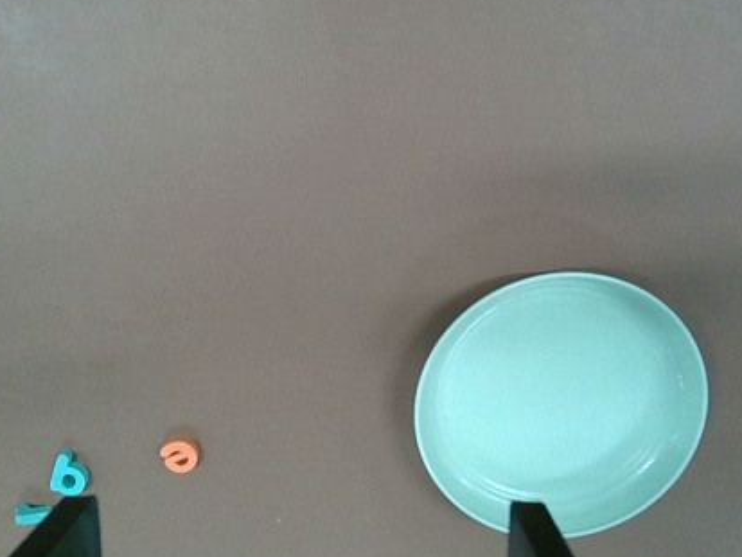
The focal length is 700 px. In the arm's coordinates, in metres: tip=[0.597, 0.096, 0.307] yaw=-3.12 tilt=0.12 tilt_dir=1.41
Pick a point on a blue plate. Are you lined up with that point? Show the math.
Blue plate: at (561, 394)
Going straight down, the gripper lands at: (345, 245)
Gap right in the image ≈ 0.150 m
Gap up in the image ≈ -0.108 m
Image right, in the arm's axes = (cos(yaw), sin(yaw)) = (cos(-3.12), sin(-3.12)) = (-1.000, -0.022)
Image up, in the arm's axes = (-sin(yaw), cos(yaw)) = (0.022, -1.000)
Move = gap right · image right + gap up · image up = 0.150 · (-1.000, -0.022) + (-0.108) · (0.022, -1.000) = (-0.152, 0.105) m
Goal = tip + move = (0.597, 0.096) + (-0.152, 0.105) = (0.445, 0.201) m
Distance to move = √((-0.152)² + 0.105²) = 0.185 m
Lined up (within 0.02 m)? 0.185 ≥ 0.02, so no
